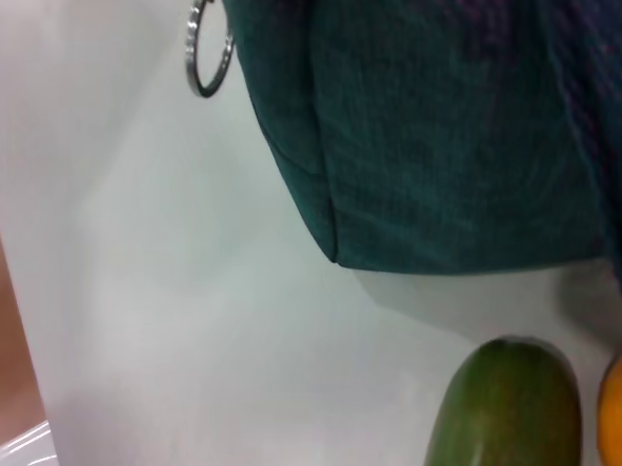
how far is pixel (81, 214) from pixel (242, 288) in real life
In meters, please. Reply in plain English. The real-world distance between pixel (242, 288) and pixel (81, 214) is approximately 0.081 meters.
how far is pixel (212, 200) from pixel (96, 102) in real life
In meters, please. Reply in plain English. The real-world distance between pixel (96, 102) and pixel (212, 200) is approximately 0.075 meters.
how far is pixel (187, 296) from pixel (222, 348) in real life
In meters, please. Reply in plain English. The real-world distance between pixel (222, 348) and pixel (187, 296) is approximately 0.025 meters.
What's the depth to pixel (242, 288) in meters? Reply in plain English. From where the picture was taken, pixel (242, 288) is about 0.229 meters away.
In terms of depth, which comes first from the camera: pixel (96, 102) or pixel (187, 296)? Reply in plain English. Depth-wise, of pixel (96, 102) and pixel (187, 296), the nearer is pixel (187, 296).
